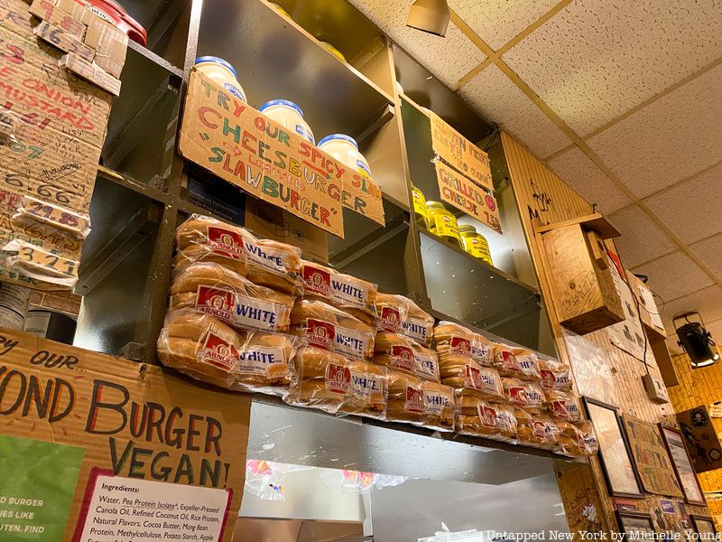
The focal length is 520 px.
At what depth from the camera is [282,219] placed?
1.35 m

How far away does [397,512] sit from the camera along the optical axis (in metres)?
2.13

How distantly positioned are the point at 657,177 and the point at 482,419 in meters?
2.33

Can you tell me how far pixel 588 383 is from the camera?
2.15m

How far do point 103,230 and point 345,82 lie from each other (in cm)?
108

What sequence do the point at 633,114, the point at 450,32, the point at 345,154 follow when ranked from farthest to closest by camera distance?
1. the point at 633,114
2. the point at 450,32
3. the point at 345,154

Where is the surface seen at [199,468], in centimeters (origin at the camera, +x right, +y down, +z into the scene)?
(-26, 31, 83)

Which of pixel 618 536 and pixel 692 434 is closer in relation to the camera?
pixel 618 536

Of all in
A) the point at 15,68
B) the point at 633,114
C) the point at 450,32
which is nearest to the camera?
the point at 15,68

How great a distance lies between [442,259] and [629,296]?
4.91 feet

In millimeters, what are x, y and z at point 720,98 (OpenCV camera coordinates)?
(1714, -824, 2486)

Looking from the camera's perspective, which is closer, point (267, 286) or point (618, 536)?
point (267, 286)

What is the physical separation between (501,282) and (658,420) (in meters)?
1.27

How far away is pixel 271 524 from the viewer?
155 centimetres

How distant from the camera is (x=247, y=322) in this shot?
3.07ft

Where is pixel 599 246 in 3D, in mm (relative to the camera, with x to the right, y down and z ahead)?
(1014, -105, 2217)

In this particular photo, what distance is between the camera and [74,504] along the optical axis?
2.25ft

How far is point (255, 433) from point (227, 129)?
674mm

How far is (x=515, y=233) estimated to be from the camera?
2354 mm

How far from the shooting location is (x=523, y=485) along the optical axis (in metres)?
1.91

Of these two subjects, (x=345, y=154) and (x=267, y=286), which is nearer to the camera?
(x=267, y=286)

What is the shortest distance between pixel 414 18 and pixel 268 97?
58 centimetres

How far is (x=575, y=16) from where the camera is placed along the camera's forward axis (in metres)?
2.09
